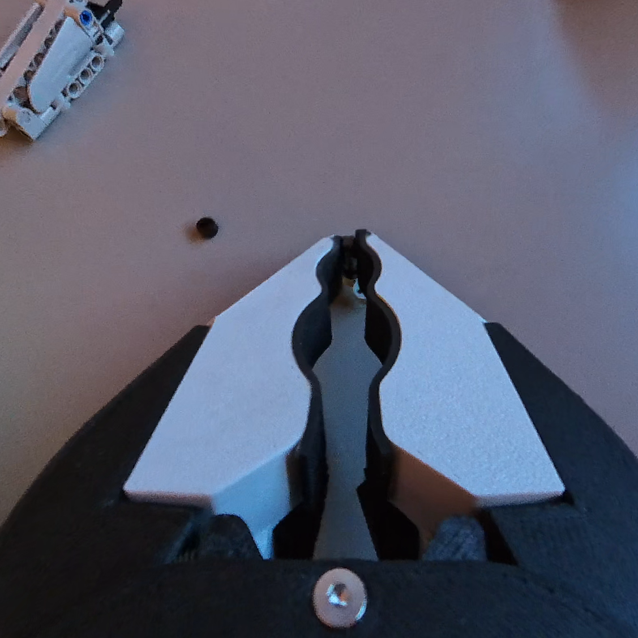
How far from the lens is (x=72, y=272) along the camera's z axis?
181 mm

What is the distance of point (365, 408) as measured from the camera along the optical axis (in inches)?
6.15

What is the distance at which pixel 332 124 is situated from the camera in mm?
185

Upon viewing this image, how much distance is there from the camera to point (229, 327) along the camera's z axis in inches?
3.85

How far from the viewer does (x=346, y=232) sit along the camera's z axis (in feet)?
0.566

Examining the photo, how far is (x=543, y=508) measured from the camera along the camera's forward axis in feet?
0.207

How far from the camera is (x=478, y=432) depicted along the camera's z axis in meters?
0.073

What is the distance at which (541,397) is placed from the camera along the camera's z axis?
77mm

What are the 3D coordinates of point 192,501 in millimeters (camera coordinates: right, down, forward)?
(-17, 25, 68)

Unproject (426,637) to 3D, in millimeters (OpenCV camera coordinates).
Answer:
(12, 32, 49)

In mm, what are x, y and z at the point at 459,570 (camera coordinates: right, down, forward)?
(17, 28, 54)

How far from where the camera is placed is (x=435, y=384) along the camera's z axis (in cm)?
8.1
